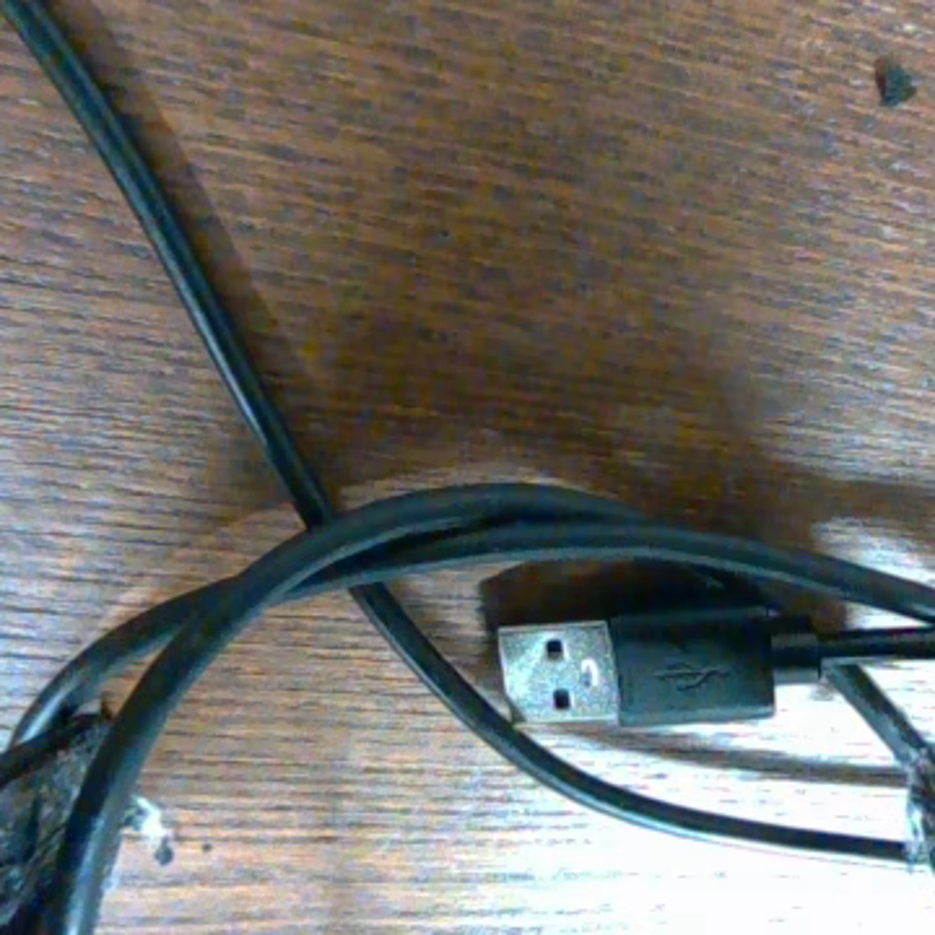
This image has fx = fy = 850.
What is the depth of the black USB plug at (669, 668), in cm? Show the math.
Physical size ≈ 3.0 cm
Opposite edges: (504, 680), (771, 661)
Size in pixels = √((771 − 504)² + (680 − 661)²) = 268 px
Distance = focal length × physical size / size in pixels = 850 × 3.0 / 268 = 9.5 cm
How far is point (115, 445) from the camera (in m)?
0.09
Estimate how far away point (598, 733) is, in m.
0.10
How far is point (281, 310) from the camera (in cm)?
8.5
